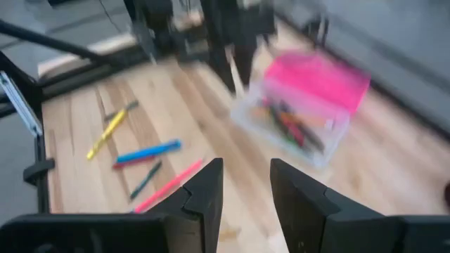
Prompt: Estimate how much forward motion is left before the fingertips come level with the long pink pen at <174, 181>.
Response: approximately 0.276m

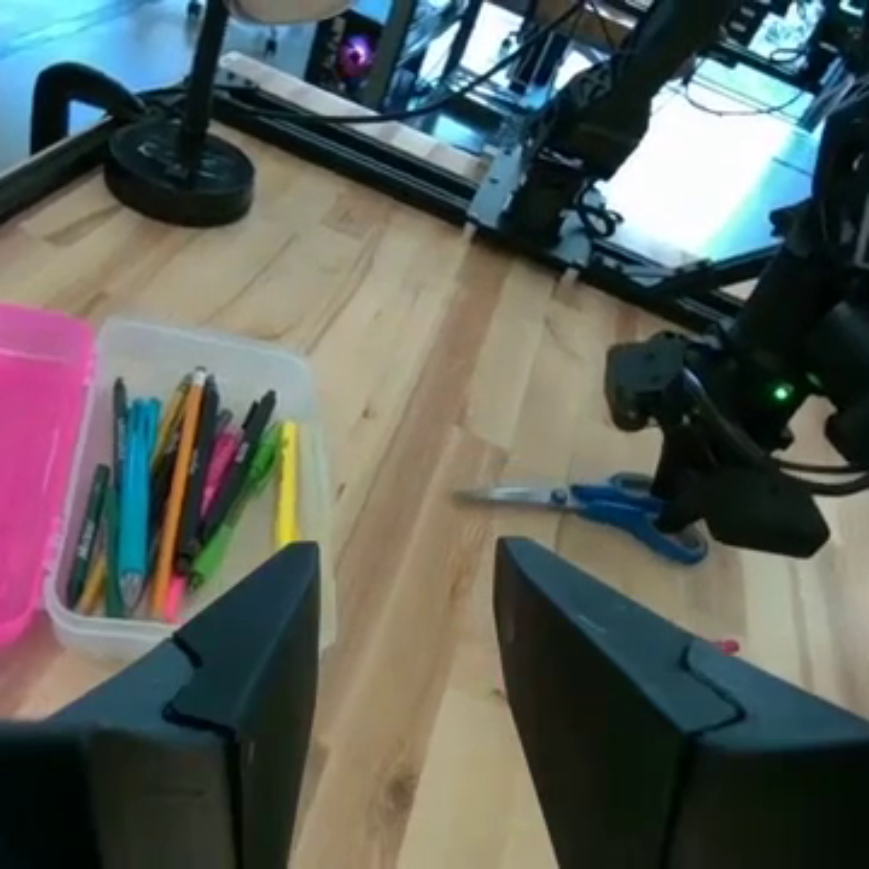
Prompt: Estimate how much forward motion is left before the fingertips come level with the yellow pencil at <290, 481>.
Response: approximately 0.321m

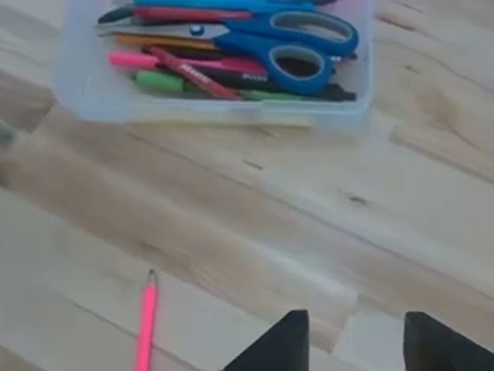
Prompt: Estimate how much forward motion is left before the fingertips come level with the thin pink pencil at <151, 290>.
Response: approximately 0.186m

